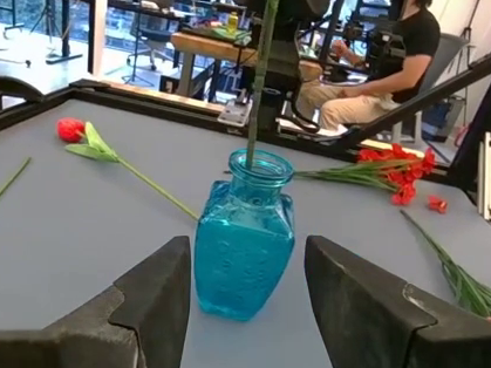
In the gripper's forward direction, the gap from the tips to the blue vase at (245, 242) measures 5 in.
